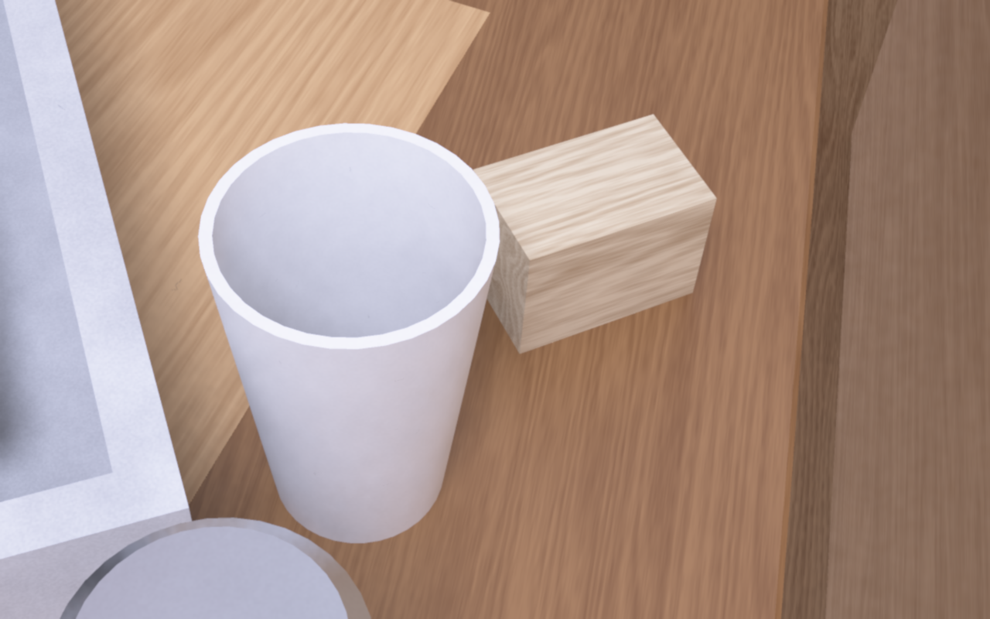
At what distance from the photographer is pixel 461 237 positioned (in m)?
0.35

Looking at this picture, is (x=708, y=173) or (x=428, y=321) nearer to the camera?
(x=428, y=321)

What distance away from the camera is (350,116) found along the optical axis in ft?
1.62

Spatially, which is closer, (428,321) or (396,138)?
(428,321)

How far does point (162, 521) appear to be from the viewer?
313 mm

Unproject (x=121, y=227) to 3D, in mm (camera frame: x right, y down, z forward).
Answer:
(-119, -26, 459)

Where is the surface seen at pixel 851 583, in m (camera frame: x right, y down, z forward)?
(0.319, 0.245, 1.292)

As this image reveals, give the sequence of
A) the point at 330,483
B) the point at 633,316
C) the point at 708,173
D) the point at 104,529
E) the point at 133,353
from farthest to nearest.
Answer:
the point at 708,173, the point at 633,316, the point at 330,483, the point at 133,353, the point at 104,529

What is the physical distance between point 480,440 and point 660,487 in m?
0.05

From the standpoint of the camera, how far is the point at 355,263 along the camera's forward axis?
14.90 inches

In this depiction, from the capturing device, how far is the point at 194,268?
45.0 cm

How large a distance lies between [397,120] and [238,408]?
0.13 meters

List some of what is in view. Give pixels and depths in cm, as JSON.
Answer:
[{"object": "block", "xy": [594, 230], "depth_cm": 41.0}]

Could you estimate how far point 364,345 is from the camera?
30.8cm

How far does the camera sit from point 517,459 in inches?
16.26

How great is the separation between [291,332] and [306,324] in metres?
0.08

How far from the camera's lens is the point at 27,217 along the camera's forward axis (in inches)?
17.92

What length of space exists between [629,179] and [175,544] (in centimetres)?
21.9
